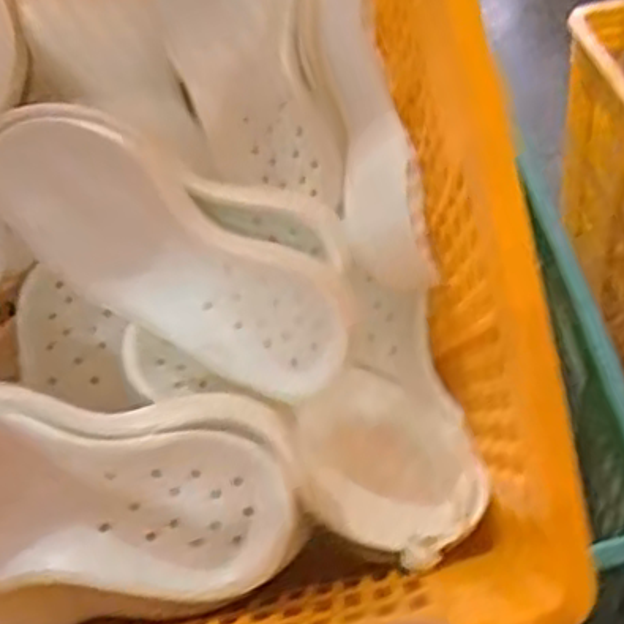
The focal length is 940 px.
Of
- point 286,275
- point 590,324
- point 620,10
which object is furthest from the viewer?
point 620,10

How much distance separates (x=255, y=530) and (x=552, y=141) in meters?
1.080

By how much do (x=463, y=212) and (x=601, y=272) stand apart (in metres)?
0.596

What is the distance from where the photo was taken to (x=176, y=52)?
2.659 feet

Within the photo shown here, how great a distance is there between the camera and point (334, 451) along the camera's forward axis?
0.736 meters

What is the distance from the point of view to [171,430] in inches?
24.52

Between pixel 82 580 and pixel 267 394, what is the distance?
0.184 meters

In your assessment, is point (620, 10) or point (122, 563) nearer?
point (122, 563)

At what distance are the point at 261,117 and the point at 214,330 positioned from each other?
0.194 meters

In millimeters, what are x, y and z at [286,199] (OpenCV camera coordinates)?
(-20, -89, 746)

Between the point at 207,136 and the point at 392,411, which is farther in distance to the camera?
the point at 207,136

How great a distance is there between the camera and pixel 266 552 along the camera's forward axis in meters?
0.622

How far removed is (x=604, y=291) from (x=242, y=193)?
613 millimetres

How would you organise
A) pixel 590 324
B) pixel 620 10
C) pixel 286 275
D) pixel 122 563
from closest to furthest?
pixel 122 563 → pixel 286 275 → pixel 590 324 → pixel 620 10

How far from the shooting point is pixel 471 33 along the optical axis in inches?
21.85

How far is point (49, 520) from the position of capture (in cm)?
61.1

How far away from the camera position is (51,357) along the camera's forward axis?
32.02 inches

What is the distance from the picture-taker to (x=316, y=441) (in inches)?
29.15

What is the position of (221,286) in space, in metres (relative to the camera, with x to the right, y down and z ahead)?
(-0.066, -0.019, 0.701)

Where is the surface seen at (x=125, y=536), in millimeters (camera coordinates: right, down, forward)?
(-117, 141, 620)

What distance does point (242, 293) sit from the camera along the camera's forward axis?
27.42 inches

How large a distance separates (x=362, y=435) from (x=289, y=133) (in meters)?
0.258

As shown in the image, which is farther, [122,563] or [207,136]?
[207,136]
